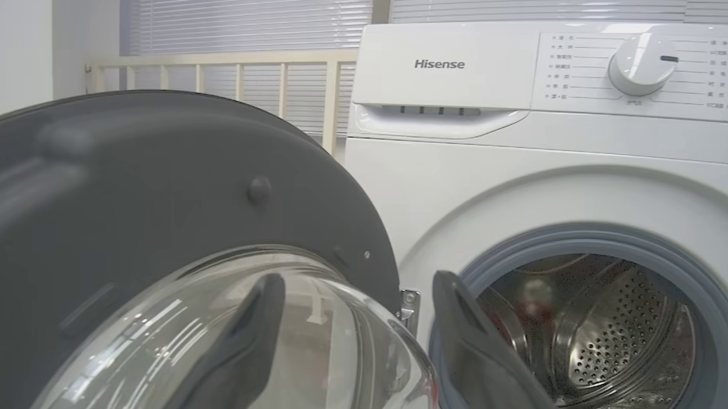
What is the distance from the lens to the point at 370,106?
0.471m

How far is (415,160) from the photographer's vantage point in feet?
1.481

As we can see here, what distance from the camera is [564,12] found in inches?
47.11

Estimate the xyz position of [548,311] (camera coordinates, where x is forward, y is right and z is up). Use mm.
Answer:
(756, 376, -219)

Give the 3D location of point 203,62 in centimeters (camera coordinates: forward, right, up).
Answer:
(144.9, -58.7, 51.8)

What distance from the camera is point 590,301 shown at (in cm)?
71.8

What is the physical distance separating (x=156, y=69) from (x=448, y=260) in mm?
1533

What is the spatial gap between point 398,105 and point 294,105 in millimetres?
1012

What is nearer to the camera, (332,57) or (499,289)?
(499,289)

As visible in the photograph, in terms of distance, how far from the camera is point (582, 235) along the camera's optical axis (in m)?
0.411

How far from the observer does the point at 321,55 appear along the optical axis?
1.335 meters

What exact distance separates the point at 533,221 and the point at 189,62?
56.62 inches

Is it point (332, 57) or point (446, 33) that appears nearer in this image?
point (446, 33)

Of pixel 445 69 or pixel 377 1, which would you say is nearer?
pixel 445 69

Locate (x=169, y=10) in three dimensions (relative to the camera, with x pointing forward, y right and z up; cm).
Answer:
(160.1, -78.6, 78.4)

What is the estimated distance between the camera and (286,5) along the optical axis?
4.838ft

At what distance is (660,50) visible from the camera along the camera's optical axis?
369 mm

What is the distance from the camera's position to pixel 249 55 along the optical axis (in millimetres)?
1406

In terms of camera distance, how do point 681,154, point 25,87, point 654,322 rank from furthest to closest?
point 25,87, point 654,322, point 681,154

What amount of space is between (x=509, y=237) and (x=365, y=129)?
0.688ft

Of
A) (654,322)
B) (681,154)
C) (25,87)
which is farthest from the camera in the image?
(25,87)

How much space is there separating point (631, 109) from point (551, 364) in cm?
57.0

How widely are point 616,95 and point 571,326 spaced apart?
1.689ft
